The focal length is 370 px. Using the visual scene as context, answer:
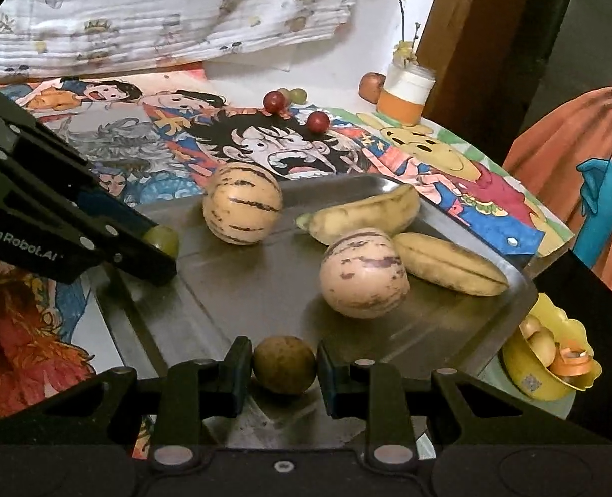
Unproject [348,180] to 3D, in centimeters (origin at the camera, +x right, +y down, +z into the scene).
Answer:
(3.9, -6.3, 34.3)

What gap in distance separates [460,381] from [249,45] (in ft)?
1.795

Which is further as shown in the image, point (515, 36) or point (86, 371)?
point (515, 36)

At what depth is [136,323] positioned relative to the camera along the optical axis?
6.69 inches

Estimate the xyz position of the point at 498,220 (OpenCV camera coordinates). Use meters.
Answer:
(0.195, -0.029, 0.343)

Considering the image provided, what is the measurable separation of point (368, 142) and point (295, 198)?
193mm

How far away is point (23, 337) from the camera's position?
0.142 metres

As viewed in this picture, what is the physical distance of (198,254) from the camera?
0.734 ft

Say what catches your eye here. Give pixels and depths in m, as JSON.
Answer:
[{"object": "small brown round fruit", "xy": [285, 364], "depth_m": 0.138}]

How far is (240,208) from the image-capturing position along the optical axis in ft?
0.690

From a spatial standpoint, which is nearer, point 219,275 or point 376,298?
point 376,298

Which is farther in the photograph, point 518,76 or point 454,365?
point 518,76

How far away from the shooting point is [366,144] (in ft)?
1.459

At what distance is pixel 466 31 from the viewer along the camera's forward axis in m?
0.558

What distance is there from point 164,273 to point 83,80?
1.294 ft

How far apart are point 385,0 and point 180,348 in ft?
2.316

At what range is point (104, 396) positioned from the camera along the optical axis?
2.80 inches

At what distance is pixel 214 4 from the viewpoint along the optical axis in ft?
1.392
